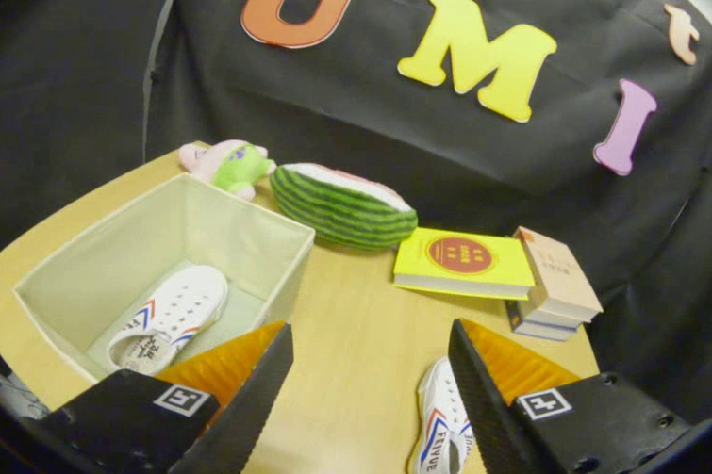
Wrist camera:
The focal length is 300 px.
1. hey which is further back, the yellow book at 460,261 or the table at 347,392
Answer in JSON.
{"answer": "yellow book"}
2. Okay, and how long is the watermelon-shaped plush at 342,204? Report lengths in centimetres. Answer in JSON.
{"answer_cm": 28.8}
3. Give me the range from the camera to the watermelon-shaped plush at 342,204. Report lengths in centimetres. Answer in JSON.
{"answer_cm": 51.3}
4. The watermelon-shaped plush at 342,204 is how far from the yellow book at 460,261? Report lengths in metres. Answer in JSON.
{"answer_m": 0.247}
